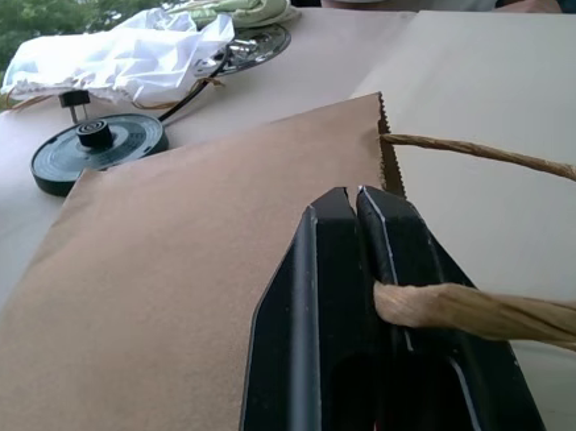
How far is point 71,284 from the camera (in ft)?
0.54

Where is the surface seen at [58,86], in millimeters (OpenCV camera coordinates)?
(-237, -134, 540)

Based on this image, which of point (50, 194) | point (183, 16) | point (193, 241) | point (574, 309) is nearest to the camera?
point (574, 309)

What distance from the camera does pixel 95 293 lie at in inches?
6.12

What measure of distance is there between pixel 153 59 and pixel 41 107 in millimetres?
136

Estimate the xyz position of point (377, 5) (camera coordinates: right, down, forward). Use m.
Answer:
(0.148, -0.349, 0.840)

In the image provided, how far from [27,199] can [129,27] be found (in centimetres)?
27.6

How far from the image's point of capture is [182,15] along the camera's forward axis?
652 millimetres

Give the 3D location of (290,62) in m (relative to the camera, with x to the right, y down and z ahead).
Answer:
(0.003, -0.174, 0.586)

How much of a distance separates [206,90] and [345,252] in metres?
0.51

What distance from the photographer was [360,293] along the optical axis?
0.210 ft

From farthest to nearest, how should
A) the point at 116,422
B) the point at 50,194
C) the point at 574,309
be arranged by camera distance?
the point at 50,194
the point at 116,422
the point at 574,309

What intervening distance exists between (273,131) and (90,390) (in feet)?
0.34

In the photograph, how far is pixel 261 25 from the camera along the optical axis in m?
0.70

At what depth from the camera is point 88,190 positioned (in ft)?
0.76

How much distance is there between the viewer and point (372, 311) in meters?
0.06

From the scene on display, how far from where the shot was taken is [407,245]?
0.07 metres

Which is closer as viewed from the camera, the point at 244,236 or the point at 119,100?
the point at 244,236

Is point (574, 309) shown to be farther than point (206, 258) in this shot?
No

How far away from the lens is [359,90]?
0.51 m

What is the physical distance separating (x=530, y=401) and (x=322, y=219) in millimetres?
35

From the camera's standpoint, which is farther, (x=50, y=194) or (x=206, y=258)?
(x=50, y=194)
